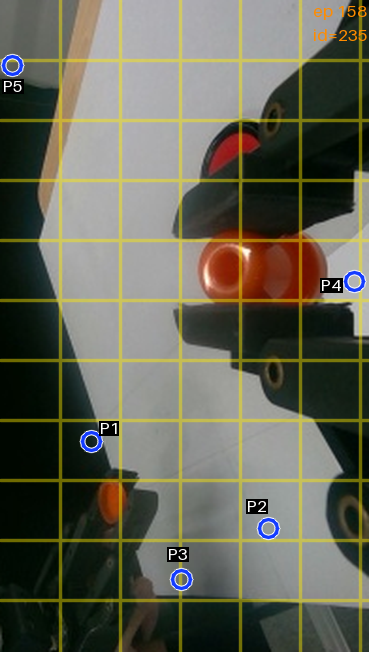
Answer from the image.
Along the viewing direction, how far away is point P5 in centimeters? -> Close to 144.0 cm.
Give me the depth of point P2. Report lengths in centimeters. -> Depth: 29.2 cm.
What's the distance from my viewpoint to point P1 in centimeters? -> Somewhere near 69.1 cm.
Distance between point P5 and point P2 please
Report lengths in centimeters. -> I'd say 172.7 cm.
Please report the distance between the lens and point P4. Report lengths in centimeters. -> Somewhere near 20.3 cm.
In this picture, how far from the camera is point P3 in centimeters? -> 41.0 cm.
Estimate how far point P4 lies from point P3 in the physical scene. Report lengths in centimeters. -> Around 35.1 cm, point to point.
